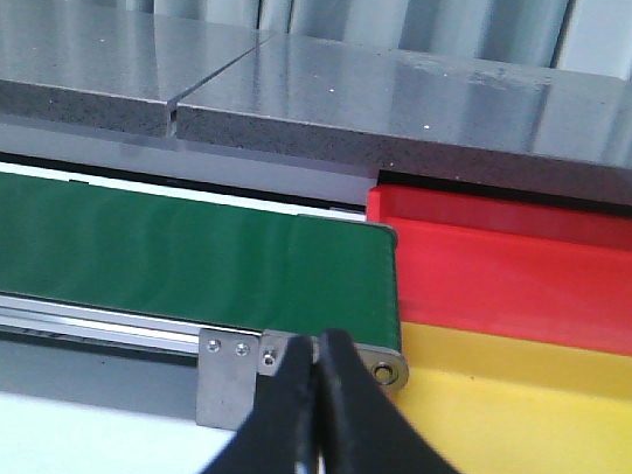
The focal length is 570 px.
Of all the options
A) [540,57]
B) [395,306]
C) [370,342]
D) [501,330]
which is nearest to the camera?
[370,342]

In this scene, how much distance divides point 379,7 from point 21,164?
2.547 feet

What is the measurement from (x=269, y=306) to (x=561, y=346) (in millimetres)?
205

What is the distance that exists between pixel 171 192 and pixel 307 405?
0.561 metres

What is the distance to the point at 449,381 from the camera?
39.6cm

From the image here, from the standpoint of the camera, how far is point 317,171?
614mm

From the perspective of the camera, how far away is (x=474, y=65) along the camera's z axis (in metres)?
1.018

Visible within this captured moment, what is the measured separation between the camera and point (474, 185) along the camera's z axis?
60.5 centimetres

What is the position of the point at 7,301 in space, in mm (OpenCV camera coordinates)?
(-167, 35, 314)

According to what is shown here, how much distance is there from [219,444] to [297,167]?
13.55 inches

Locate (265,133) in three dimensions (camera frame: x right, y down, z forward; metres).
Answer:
(-0.052, -0.106, 0.587)

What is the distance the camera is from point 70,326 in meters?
0.316

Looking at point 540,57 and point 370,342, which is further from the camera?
point 540,57

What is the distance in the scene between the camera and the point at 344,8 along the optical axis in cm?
115.8

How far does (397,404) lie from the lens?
14.58 inches

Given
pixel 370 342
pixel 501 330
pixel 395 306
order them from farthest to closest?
pixel 501 330, pixel 395 306, pixel 370 342

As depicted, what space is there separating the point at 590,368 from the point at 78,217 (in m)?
0.365

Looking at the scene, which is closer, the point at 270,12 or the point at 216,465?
the point at 216,465

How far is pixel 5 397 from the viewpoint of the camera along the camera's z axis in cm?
34.0

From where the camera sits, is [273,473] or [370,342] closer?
[273,473]

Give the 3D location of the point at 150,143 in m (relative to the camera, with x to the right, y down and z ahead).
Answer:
(-0.178, -0.101, 0.615)

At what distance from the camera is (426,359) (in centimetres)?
40.4

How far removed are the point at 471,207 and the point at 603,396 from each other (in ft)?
0.821
